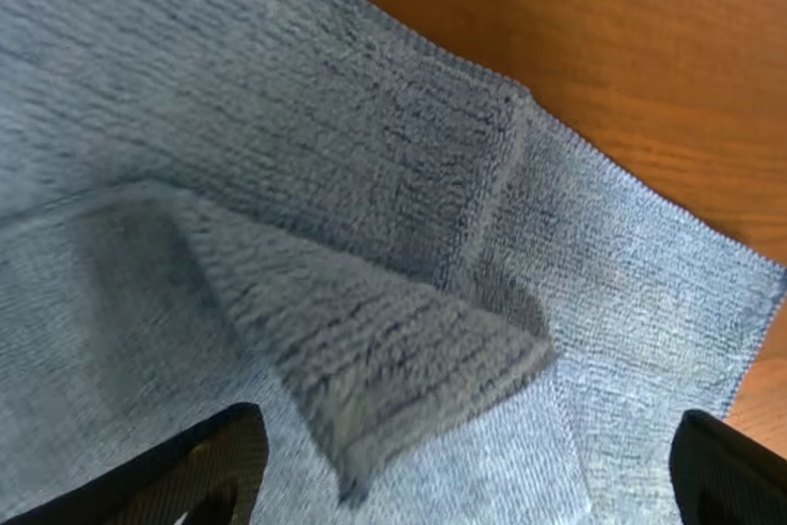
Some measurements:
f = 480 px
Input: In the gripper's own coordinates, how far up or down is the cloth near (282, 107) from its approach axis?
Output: 5.6 centimeters up
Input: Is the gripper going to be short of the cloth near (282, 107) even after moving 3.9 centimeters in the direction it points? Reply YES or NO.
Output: YES
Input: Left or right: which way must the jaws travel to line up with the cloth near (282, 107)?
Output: left
